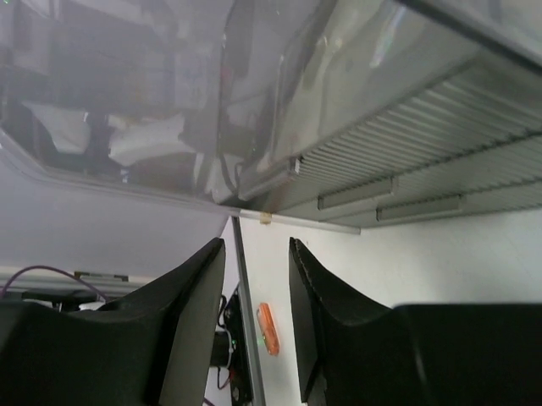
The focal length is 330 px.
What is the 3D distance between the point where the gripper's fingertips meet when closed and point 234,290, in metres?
0.553

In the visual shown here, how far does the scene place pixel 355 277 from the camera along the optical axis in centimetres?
34.7

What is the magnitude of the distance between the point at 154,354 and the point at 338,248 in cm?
33.9

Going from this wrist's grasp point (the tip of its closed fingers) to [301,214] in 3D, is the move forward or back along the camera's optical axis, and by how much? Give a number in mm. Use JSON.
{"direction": "forward", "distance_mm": 140}

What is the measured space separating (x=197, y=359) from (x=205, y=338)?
0.011 m

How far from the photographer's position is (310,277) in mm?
98

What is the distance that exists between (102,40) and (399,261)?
0.302m

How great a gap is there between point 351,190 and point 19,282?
2.923 feet

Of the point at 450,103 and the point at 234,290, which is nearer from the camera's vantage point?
the point at 450,103

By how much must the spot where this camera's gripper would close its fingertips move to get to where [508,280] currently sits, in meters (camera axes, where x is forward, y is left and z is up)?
(0.058, -0.156, -0.029)

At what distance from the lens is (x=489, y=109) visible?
0.316 feet

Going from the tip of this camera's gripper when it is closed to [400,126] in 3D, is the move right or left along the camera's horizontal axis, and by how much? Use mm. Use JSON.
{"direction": "right", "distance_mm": 50}

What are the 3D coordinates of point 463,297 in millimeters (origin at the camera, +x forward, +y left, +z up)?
(233, -136, -63)

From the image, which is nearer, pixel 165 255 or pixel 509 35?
pixel 509 35

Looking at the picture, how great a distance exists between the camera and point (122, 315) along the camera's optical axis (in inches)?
2.47

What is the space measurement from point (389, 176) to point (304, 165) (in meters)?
0.044

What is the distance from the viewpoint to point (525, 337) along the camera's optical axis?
3.2 centimetres

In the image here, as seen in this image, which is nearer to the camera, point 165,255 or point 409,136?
point 409,136

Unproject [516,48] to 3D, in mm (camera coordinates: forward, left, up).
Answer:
(71, -53, 35)

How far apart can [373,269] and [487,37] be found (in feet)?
0.907

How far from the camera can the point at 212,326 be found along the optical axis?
0.120m

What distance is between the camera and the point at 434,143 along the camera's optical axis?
0.122 m

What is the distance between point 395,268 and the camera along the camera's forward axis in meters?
0.297

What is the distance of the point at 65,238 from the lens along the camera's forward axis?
0.754 meters

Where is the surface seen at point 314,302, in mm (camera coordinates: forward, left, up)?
(81, -11, -23)

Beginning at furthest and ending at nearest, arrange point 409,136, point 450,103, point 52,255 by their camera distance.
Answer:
point 52,255
point 409,136
point 450,103

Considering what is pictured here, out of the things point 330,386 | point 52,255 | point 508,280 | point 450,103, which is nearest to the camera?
point 330,386
